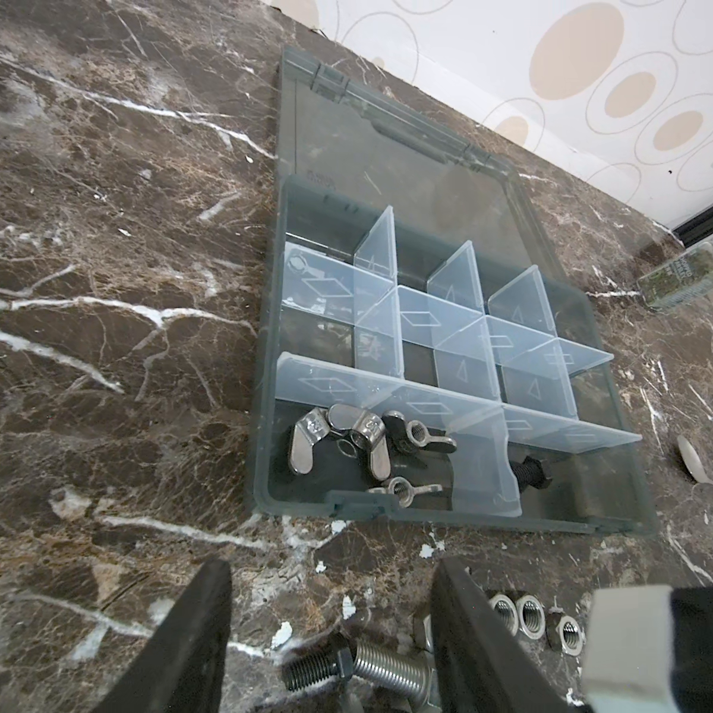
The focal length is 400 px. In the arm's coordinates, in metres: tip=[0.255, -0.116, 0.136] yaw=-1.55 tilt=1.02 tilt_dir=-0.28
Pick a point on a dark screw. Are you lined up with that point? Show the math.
Dark screw: pixel (328, 664)
Where the gripper would land if it went straight down: (212, 586)
Offset right in the picture ≈ 0.056 m
Offset up in the picture ≈ -0.032 m
Picture right, in the arm's axes = (cos(yaw), sin(yaw)) = (cos(-1.55), sin(-1.55)) = (0.021, -1.000)
Picture up, in the arm's axes = (-sin(yaw), cos(yaw)) = (1.000, 0.021)
Move = offset right × picture right + offset up × picture up = 0.056 × (0.021, -1.000) + (-0.032) × (1.000, 0.021) = (-0.031, -0.057) m
Goal = tip + move = (0.255, -0.116) + (-0.031, -0.057) = (0.224, -0.173) m
Length of the move = √((-0.031)² + (-0.057)²) = 0.065 m
Lined up (within 0.02 m)? 0.065 ≥ 0.02, so no
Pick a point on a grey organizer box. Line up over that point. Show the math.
Grey organizer box: pixel (415, 315)
Where the gripper would land if it went straight down: (212, 586)
Offset right in the picture ≈ 0.112 m
Offset up in the picture ≈ 0.156 m
Picture right, in the arm's axes = (cos(yaw), sin(yaw)) = (cos(-1.55), sin(-1.55)) = (0.021, -1.000)
Picture up, in the arm's axes = (-sin(yaw), cos(yaw)) = (1.000, 0.021)
Move = offset right × picture right + offset up × picture up = 0.112 × (0.021, -1.000) + 0.156 × (1.000, 0.021) = (0.158, -0.109) m
Goal = tip + move = (0.255, -0.116) + (0.158, -0.109) = (0.413, -0.225) m
Length of the move = √(0.158² + (-0.109)²) = 0.192 m
Lined up before moving (within 0.02 m)? 0.192 ≥ 0.02, so no
